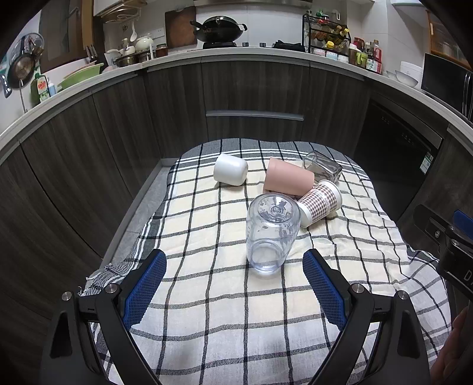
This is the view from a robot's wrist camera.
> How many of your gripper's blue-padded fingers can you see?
Two fingers
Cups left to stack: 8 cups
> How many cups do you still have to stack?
8 cups
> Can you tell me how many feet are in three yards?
Nine feet
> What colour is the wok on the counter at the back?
The wok is black.
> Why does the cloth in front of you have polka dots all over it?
It has grid lines, not polka dots
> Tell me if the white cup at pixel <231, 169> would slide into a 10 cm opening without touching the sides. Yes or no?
Yes
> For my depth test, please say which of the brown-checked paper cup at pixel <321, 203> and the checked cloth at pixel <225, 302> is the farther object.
The brown-checked paper cup
